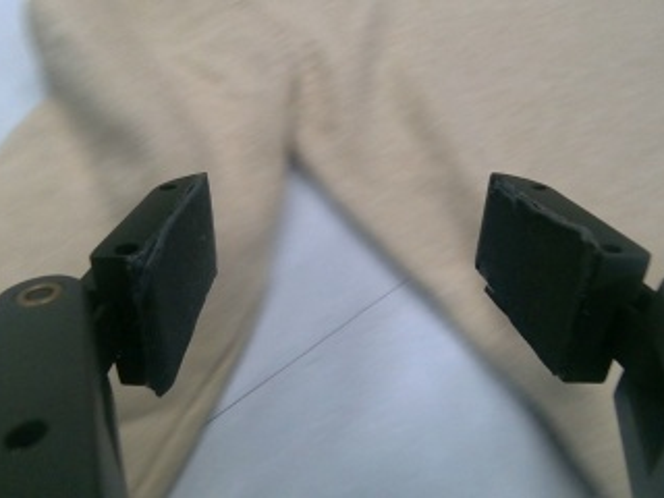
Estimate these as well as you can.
Camera distance of the sleeve at column 34, row 208 (mm)? A rough figure will do. Answer in a sentence. The z-distance from the camera to the sleeve at column 34, row 208 is 183 mm.
Find the distance between the spot at pixel column 254, row 67 and the camera. Answer in mm. A rough figure will do. Answer in a sentence. The estimated depth of the spot at pixel column 254, row 67 from the camera is 229 mm.
Which is more close to camera, the spot at pixel column 198, row 183 or the spot at pixel column 538, row 52? Answer in a sentence. Looking at the spot at pixel column 198, row 183 and the spot at pixel column 538, row 52, the camera sits closer to the spot at pixel column 198, row 183.
Estimate how far from the lens the spot at pixel column 206, row 252 is. Answer in mm. A rough figure will do. Answer in a sentence. The estimated depth of the spot at pixel column 206, row 252 from the camera is 113 mm.
What's the camera depth reading for the spot at pixel column 343, row 54 (mm)? A rough figure will do. Answer in a sentence. The spot at pixel column 343, row 54 sits 238 mm from the camera.
How far away does the spot at pixel column 17, row 310 sit from the point where this was shot (mm)? A rough figure will do. Answer in a sentence. Relative to the camera, the spot at pixel column 17, row 310 sits at a depth of 71 mm.
I need to know: is the spot at pixel column 223, row 478 over 300 mm from the camera? No
